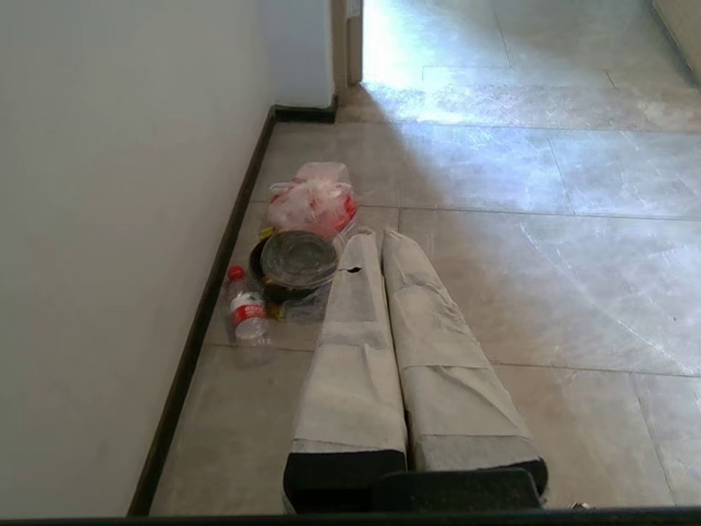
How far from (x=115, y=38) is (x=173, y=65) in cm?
16.7

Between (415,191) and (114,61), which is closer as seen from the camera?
(114,61)

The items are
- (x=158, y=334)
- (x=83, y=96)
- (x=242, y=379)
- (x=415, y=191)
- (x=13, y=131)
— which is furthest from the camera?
(x=415, y=191)

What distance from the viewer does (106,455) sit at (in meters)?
0.587

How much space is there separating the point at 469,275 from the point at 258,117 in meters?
0.676

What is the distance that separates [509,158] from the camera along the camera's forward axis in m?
1.265

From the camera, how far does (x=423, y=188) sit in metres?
1.182

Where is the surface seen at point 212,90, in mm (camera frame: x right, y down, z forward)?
(-264, -328, 897)

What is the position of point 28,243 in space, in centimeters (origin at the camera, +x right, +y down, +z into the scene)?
(-30.4, -1.8, 43.7)

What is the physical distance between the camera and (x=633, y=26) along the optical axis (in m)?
1.839

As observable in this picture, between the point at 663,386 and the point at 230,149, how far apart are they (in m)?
0.938

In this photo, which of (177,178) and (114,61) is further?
(177,178)

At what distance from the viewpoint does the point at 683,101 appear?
1.456m

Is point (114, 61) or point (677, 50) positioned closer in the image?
point (114, 61)

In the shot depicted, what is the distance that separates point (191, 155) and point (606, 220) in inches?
35.68

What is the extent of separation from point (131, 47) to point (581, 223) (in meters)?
0.961

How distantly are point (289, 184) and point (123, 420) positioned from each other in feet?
1.902

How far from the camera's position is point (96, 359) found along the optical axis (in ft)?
1.822

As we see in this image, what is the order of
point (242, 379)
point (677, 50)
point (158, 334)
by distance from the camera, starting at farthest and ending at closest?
point (677, 50)
point (242, 379)
point (158, 334)

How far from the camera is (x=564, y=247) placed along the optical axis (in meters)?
1.038

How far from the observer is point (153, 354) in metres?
0.710

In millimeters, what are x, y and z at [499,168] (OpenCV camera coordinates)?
(382, -243, 1236)

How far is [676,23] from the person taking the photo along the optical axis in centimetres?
170.4
